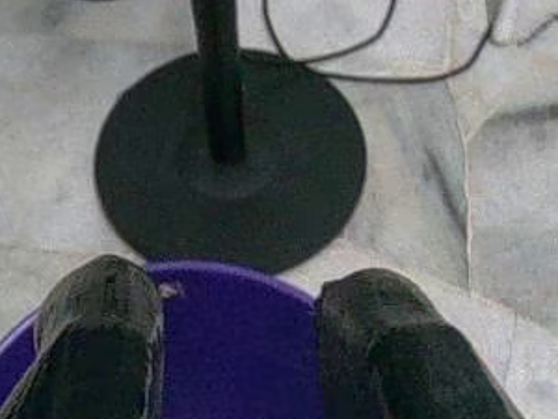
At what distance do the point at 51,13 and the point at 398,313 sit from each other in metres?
0.917

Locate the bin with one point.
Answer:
(240, 362)

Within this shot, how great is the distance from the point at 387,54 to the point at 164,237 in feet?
1.096

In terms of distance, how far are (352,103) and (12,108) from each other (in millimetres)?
388

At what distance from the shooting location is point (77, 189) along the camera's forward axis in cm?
80.2

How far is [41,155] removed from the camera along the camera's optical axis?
82.2cm

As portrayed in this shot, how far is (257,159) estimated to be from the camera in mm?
800

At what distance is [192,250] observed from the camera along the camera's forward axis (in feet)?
2.469

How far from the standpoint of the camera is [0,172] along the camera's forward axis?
31.94 inches

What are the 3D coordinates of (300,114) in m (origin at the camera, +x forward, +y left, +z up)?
(0.826, -0.020, 0.101)

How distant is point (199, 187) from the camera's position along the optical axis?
784 millimetres

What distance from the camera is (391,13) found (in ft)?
2.985

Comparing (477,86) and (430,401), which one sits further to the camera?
(477,86)

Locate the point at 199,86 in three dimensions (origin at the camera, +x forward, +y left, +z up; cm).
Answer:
(84.0, 8.9, 13.6)

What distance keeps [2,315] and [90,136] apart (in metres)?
0.224

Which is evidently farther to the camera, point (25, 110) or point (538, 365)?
point (25, 110)

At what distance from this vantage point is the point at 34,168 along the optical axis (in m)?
0.814

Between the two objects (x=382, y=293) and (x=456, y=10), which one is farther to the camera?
(x=456, y=10)
